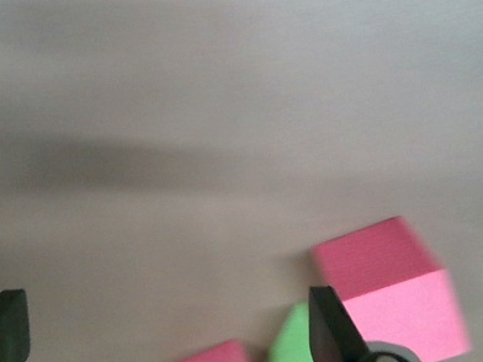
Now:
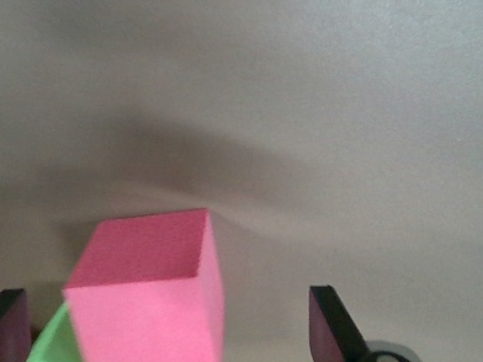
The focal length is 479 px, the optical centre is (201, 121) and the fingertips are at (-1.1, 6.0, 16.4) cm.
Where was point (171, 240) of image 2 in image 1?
[392, 247]
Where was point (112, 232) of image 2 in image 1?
[334, 252]
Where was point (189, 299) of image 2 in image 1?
[434, 288]
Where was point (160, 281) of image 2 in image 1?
[412, 279]
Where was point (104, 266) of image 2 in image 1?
[355, 279]
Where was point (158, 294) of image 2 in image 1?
[410, 290]
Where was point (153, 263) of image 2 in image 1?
[393, 268]
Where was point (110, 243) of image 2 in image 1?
[342, 261]
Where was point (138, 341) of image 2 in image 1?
[398, 331]
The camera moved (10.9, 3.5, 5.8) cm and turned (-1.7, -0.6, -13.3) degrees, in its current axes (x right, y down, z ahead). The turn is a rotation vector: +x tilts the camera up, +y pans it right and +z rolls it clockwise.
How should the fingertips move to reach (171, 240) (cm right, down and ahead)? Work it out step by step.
Same point in image 1: (392, 247)
Lens distortion: small
Corrected for the turn = (392, 247) rotated by (1.7, 0.6, 13.3) degrees = (364, 273)
Disparity in x = 364 - 171 = 193 px
Pixels from centre = 364 - 201 = 163 px
Depth = (focal length × move right - pixels from centre × move ahead) / disparity = (479 × 10.9 - 163 × 5.8) / 193 = (5221.1 - 945.4) / 193 = 4275.7 / 193 = 22.2 cm
Right of the camera = (x - centre x) × depth / focal length = (171 - 201) × 22.2 / 479 = -1.4 cm
Down from the camera = (y - centre y) × depth / focal length = (240 - 121) × 22.2 / 479 = 5.5 cm
From the fingertips = (right, down, depth) - fingertips = (-1.4, 5.5, 22.2) - (-1.1, 6.0, 16.4) = (-0.3, -0.5, 5.8) cm
Is that point where the fingertips would close? no
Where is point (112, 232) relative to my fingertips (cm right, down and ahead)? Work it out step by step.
Same point in image 1: (334, 252)
Lens distortion: small
Corrected for the turn = (334, 252) rotated by (1.7, 0.6, 13.3) degrees = (306, 265)
Disparity in x = 306 - 112 = 194 px
Pixels from centre = 306 - 201 = 105 px
Depth = (focal length × move right - pixels from centre × move ahead) / disparity = (479 × 10.9 - 105 × 5.8) / 194 = (5221.1 - 609) / 194 = 4612.1 / 194 = 23.8 cm
Right of the camera = (x - centre x) × depth / focal length = (112 - 201) × 23.8 / 479 = -4.4 cm
Down from the camera = (y - centre y) × depth / focal length = (232 - 121) × 23.8 / 479 = 5.5 cm
From the fingertips = (right, down, depth) - fingertips = (-4.4, 5.5, 23.8) - (-1.1, 6.0, 16.4) = (-3.3, -0.5, 7.4) cm
Is that point where the fingertips would close? no
